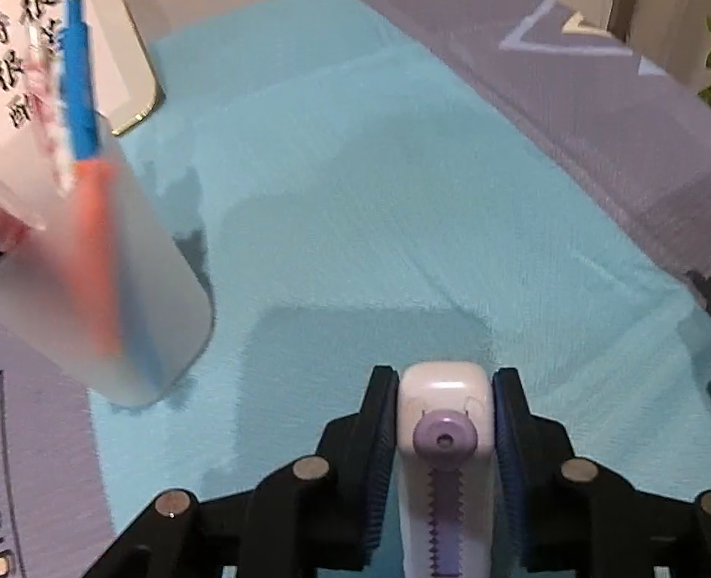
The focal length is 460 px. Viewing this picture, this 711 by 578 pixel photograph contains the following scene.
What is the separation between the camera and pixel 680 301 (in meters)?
0.159

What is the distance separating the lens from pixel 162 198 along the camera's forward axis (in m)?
0.239

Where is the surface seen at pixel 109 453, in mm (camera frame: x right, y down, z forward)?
(-105, 67, 163)

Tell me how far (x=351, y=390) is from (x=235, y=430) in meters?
0.047

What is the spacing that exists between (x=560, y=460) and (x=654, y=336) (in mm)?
109

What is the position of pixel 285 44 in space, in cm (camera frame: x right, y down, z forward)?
(-6.2, -18.6, 32.0)

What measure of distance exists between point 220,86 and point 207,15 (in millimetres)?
326

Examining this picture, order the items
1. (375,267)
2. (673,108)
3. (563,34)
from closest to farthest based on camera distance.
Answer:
1. (375,267)
2. (673,108)
3. (563,34)

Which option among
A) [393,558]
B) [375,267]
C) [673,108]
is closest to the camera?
[393,558]

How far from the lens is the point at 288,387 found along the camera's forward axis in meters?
0.170

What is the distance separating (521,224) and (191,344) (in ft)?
0.493

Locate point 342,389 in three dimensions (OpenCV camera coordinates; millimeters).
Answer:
(-5, 36, 166)

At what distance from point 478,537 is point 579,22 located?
37.8cm

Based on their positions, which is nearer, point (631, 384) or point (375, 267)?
point (631, 384)

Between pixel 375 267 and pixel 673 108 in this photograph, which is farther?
pixel 673 108

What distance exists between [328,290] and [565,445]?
0.406ft

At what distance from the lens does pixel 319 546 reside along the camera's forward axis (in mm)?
70

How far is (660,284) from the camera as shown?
0.545ft

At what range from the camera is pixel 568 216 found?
0.638 ft

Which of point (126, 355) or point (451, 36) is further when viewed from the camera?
point (451, 36)

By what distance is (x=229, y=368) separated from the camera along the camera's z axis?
17.8cm

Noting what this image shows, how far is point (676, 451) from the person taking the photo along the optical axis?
0.128 m

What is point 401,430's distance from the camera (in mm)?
107
